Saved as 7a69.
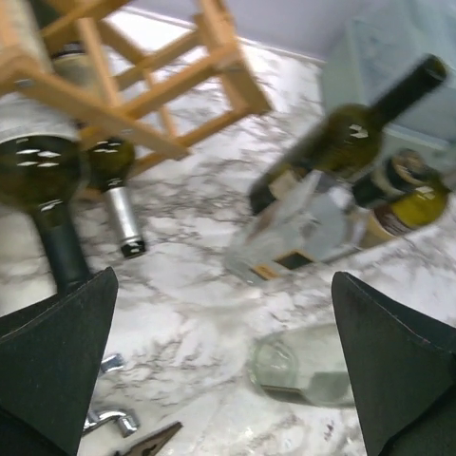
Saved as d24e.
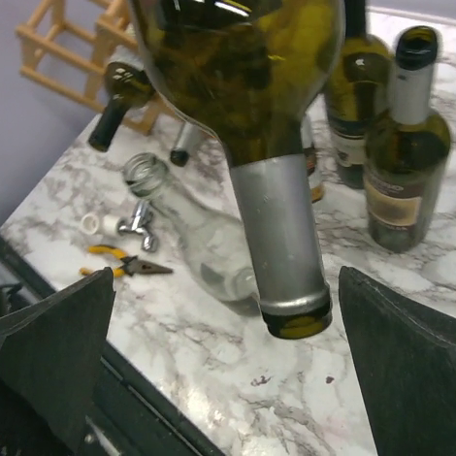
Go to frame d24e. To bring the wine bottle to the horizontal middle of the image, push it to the left.
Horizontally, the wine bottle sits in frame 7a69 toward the right.
